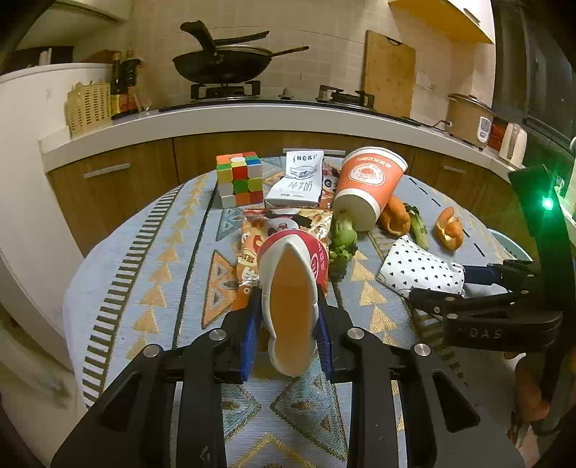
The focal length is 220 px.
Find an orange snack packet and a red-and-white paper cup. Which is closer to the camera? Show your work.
Orange snack packet: at (251, 245), depth ≈ 18.5 cm
Red-and-white paper cup: at (288, 288), depth ≈ 9.7 cm
Depths: 9.7 < 18.5
Closer to the camera: red-and-white paper cup
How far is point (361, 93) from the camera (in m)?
0.58
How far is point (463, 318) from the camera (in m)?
0.09
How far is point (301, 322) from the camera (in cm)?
10.0
